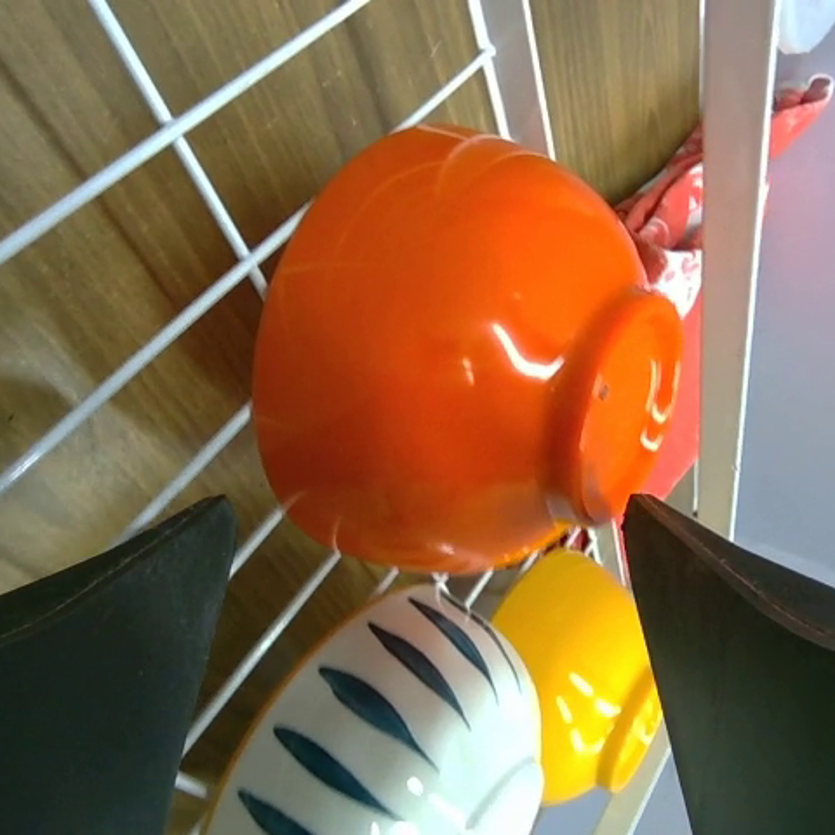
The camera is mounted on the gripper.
The span of the glossy red-orange round bowl seen at 470,348 from edge to edge is 9.4 cm.
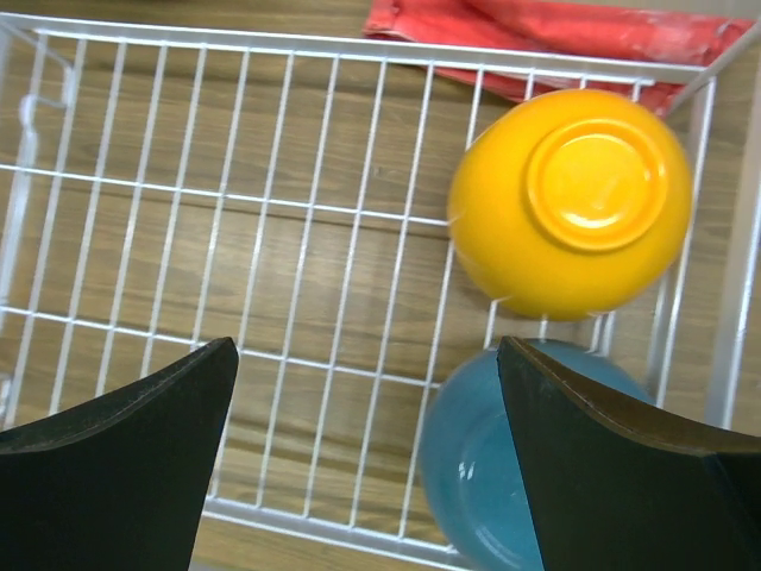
The span of the yellow-orange bowl seen at 568,208 from edge to edge is 10.2 cm.
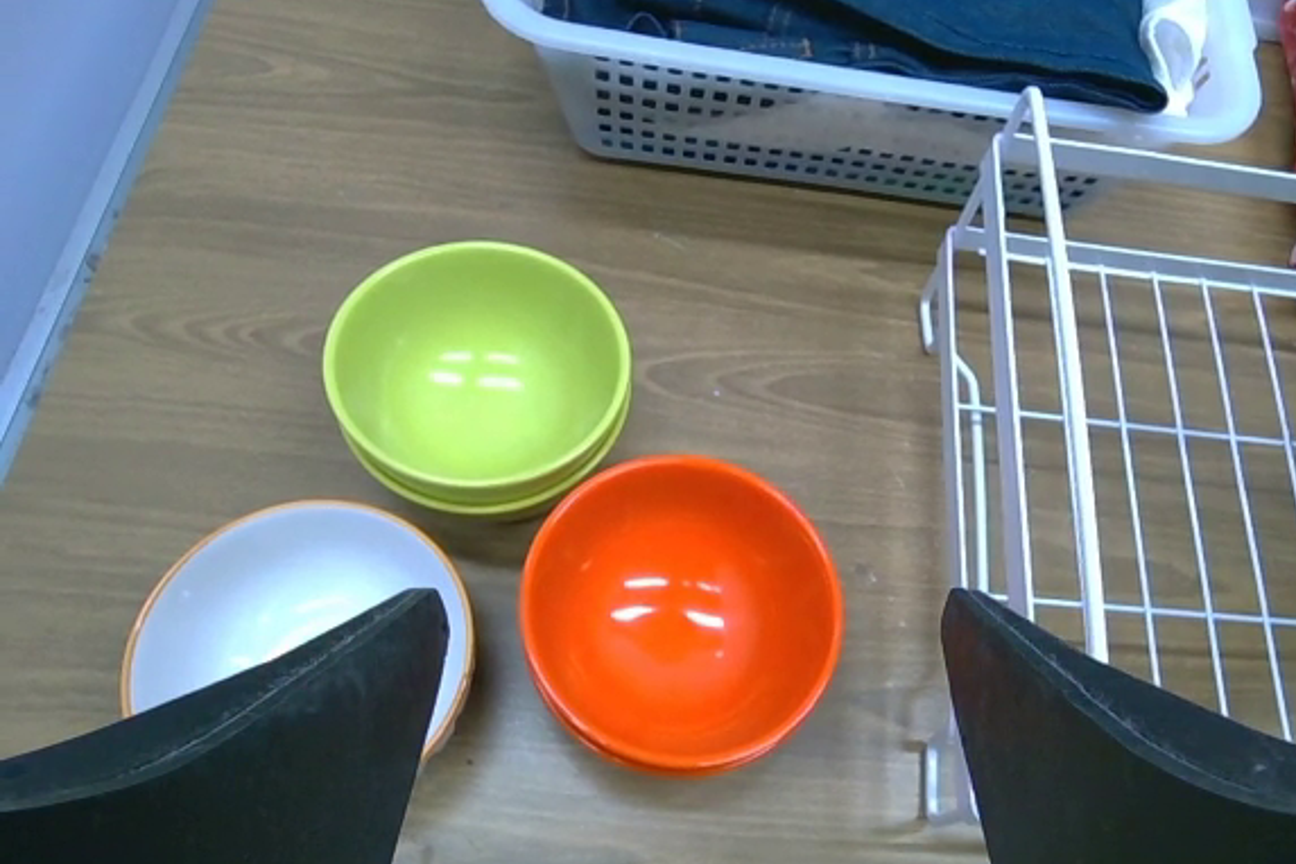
The span of the lime green bowl seen at 476,356 from edge to edge is 10.9 cm.
